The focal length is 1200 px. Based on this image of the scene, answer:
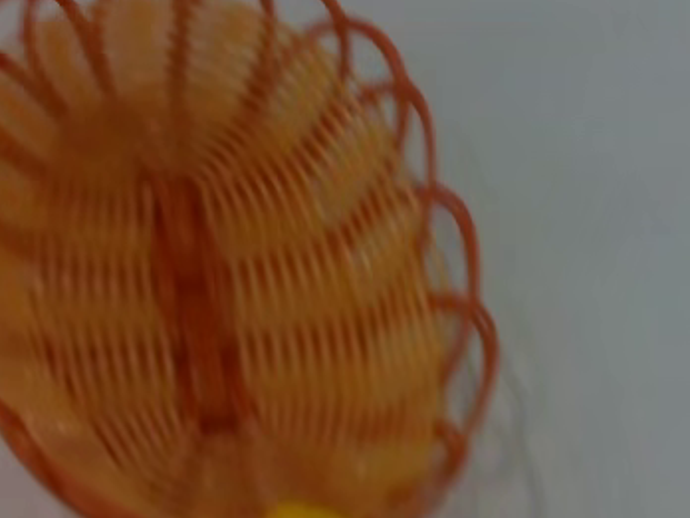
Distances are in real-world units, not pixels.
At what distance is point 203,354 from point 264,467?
3.5 centimetres

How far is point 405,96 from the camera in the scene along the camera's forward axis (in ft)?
1.045

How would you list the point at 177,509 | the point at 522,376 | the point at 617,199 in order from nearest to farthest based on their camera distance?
the point at 177,509 → the point at 522,376 → the point at 617,199

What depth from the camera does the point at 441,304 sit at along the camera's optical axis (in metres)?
0.290

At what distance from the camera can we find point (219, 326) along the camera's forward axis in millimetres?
306

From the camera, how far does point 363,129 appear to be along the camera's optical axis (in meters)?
0.323

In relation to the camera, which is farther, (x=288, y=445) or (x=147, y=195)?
(x=147, y=195)

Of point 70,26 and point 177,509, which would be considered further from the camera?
point 70,26

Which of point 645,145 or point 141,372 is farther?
point 645,145

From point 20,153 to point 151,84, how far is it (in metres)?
0.047

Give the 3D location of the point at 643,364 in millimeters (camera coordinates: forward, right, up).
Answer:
(328, 80, -28)

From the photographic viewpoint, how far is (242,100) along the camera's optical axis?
0.340 meters

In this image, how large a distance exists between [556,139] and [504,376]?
3.49 inches

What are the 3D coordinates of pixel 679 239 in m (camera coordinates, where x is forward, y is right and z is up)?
(0.356, 0.097, 0.006)

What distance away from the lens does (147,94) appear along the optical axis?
0.337 meters

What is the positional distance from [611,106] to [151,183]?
0.150 m

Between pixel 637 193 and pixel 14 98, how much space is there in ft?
0.598

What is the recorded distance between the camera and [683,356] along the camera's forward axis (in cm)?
33.1

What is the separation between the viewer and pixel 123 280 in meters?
0.308

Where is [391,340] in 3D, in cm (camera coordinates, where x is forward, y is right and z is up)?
(29.6, 1.1, -2.0)

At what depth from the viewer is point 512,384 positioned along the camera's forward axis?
0.317 meters

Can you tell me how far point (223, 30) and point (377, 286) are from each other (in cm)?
8.9

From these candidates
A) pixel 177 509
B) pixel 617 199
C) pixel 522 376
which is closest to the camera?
pixel 177 509
